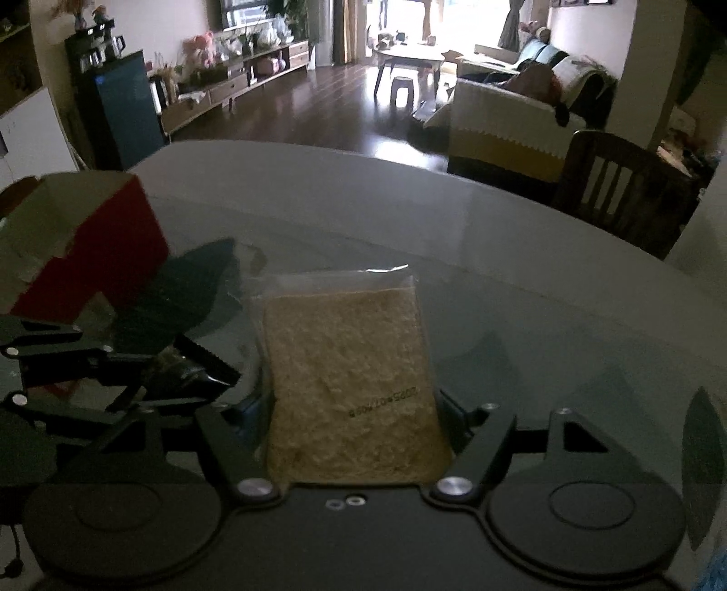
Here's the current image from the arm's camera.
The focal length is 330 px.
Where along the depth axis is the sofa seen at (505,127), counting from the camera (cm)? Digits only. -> 138.8
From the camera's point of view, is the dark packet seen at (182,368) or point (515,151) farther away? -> point (515,151)
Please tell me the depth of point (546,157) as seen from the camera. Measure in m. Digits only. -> 1.396
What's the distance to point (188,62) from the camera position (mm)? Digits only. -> 2085
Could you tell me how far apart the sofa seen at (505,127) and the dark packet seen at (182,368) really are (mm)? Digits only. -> 1755
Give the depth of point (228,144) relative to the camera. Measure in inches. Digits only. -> 19.9
